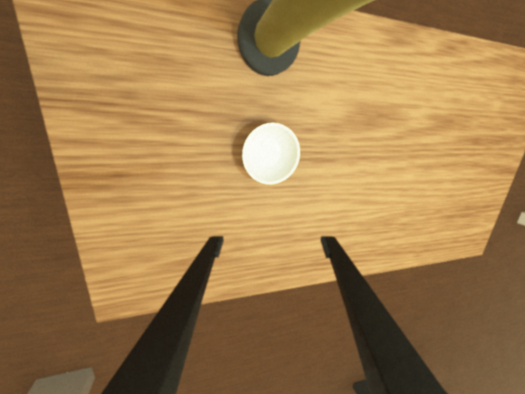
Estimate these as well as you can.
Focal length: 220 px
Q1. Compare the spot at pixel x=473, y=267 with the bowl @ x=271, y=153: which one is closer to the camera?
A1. The bowl @ x=271, y=153.

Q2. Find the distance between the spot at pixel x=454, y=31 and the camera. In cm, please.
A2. 108.4 centimeters.

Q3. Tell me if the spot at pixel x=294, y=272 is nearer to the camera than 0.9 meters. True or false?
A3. True.

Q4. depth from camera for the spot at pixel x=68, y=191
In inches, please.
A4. 12.7 inches.

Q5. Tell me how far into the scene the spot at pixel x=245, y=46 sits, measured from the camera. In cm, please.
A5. 30.8 centimeters.

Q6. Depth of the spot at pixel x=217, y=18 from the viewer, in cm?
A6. 30.7 centimeters.

